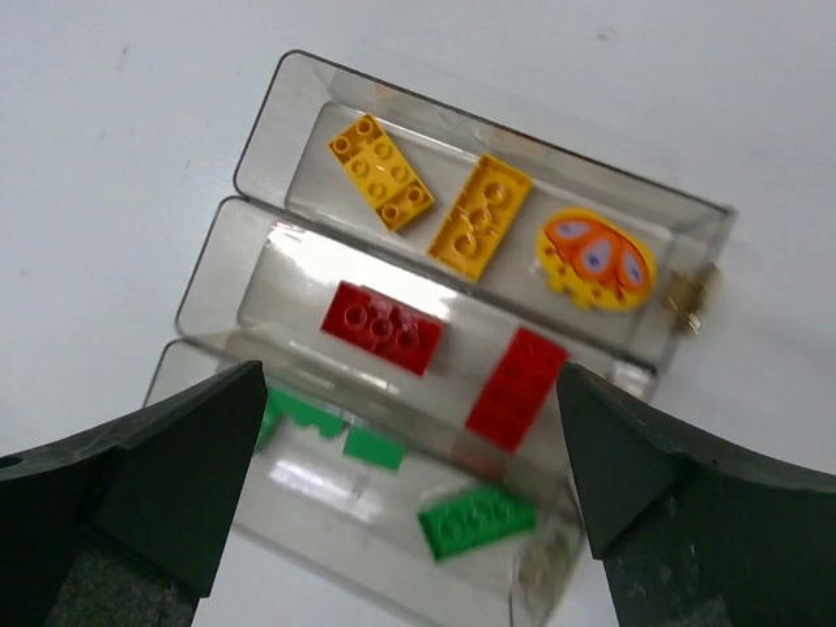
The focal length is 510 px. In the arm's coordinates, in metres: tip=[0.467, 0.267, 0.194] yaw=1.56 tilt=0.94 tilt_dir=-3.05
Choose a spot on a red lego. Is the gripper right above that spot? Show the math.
Red lego: at (375, 323)
Where the gripper would land: (459, 359)
Offset right in the image ~ -0.044 m
Offset up in the image ~ 0.020 m
Image right, in the arm's axes = (cos(yaw), sin(yaw)) = (cos(1.56), sin(1.56)) = (0.011, 1.000)
Image up, in the arm's axes = (-sin(yaw), cos(yaw)) = (-1.000, 0.011)
Move = offset right * image right + offset up * image up = -0.044 * (0.011, 1.000) + 0.020 * (-1.000, 0.011) = (-0.020, -0.044) m
New position = tip + move = (0.467, 0.267) + (-0.020, -0.044) = (0.447, 0.223) m
Distance to move = sqrt((-0.020)**2 + (-0.044)**2) = 0.048 m
Lined up (within 0.02 m)? 0.048 >= 0.02, so no
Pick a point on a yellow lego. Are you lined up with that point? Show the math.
Yellow lego: at (491, 196)
Where the gripper would land: (459, 359)
Offset right in the image ~ 0.020 m
Offset up in the image ~ 0.089 m
Image right, in the arm's axes = (cos(yaw), sin(yaw)) = (cos(1.56), sin(1.56)) = (0.011, 1.000)
Image up, in the arm's axes = (-sin(yaw), cos(yaw)) = (-1.000, 0.011)
Move = offset right * image right + offset up * image up = 0.020 * (0.011, 1.000) + 0.089 * (-1.000, 0.011) = (-0.089, 0.021) m
New position = tip + move = (0.467, 0.267) + (-0.089, 0.021) = (0.378, 0.288) m
Distance to move = sqrt((-0.089)**2 + 0.021**2) = 0.091 m
Lined up (within 0.02 m)? 0.091 >= 0.02, so no
